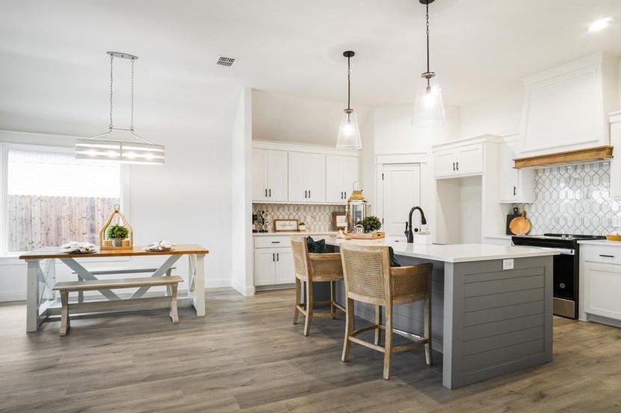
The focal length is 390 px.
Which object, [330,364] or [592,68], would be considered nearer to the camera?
[330,364]

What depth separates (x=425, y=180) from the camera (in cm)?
617

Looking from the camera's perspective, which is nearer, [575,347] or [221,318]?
[575,347]

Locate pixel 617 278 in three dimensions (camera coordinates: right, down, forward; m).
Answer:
(3.01, 0.71, 3.87)

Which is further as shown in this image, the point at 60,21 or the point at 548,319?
the point at 60,21

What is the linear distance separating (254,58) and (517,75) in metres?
3.29

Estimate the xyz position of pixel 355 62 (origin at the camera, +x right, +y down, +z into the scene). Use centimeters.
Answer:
(53, -167, 459)

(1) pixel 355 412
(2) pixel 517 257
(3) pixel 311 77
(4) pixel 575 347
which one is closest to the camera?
(1) pixel 355 412

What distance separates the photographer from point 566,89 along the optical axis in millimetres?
4573

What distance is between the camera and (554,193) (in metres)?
5.03

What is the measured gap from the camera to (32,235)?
17.4 feet

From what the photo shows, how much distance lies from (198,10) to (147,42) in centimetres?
95

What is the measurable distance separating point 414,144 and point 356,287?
13.0 ft

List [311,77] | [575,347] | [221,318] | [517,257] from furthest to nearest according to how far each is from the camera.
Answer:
1. [311,77]
2. [221,318]
3. [575,347]
4. [517,257]

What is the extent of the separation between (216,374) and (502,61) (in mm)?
4433

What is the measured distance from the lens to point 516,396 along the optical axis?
238 centimetres

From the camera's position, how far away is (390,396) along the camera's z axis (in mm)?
2387

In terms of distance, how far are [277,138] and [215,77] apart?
5.62 ft

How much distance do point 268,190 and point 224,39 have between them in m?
2.62

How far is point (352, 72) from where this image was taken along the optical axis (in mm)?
4921

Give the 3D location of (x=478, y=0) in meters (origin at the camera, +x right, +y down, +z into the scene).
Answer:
(1.37, -1.69, 3.23)

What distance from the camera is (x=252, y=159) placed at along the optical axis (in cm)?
593

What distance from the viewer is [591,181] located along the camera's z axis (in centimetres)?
464
